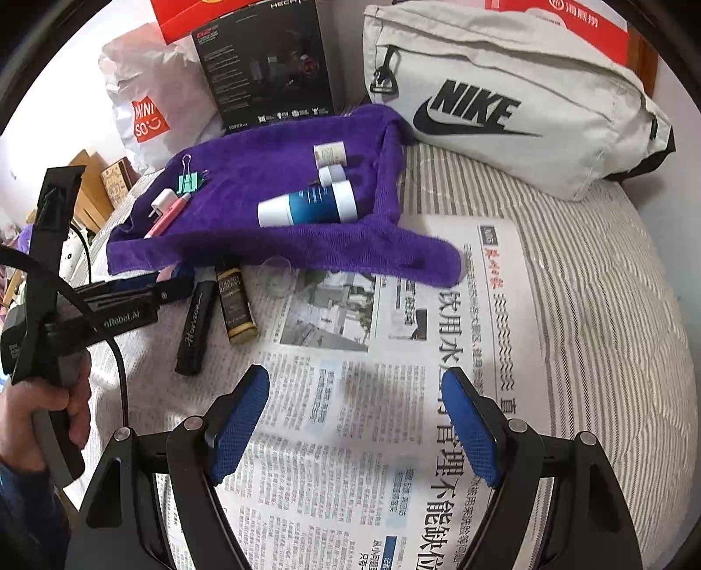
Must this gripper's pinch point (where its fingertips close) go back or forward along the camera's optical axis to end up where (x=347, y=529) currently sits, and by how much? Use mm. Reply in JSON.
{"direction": "back", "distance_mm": 21}

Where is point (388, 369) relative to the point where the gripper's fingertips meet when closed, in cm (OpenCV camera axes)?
(1.8, 0.6, 2.8)

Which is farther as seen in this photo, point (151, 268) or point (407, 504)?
point (151, 268)

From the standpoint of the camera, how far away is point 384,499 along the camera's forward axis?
4.53 inches

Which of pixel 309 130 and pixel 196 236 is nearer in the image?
pixel 196 236

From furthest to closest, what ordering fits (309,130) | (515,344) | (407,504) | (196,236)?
1. (309,130)
2. (196,236)
3. (515,344)
4. (407,504)

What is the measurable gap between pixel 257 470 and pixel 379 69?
384 mm

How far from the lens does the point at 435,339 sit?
0.163 m

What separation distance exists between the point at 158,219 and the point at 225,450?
0.331 metres

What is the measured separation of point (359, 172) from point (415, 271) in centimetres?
14.3

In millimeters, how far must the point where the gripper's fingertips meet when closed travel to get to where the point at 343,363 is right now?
36

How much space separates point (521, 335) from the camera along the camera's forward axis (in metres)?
0.154

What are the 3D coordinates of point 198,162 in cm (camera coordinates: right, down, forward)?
(-24.0, -20.7, 32.0)

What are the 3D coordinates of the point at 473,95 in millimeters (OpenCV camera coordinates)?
(119, -204, 196)

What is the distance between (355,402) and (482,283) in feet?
0.387

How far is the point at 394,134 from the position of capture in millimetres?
244

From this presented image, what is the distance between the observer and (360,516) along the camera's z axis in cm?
11.2

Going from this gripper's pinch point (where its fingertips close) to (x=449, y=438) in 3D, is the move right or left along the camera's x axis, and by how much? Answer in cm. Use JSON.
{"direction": "right", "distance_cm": 5.0}

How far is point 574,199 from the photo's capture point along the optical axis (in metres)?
0.217

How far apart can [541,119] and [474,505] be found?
0.313 m

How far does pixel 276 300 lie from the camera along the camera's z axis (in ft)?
0.640

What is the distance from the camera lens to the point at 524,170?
22.5 centimetres

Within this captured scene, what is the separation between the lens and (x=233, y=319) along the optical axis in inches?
7.05

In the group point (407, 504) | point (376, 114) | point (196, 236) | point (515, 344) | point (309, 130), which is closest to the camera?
point (407, 504)

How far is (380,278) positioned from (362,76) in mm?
407

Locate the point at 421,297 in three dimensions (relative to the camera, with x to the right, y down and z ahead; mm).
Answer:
(45, -1, 181)
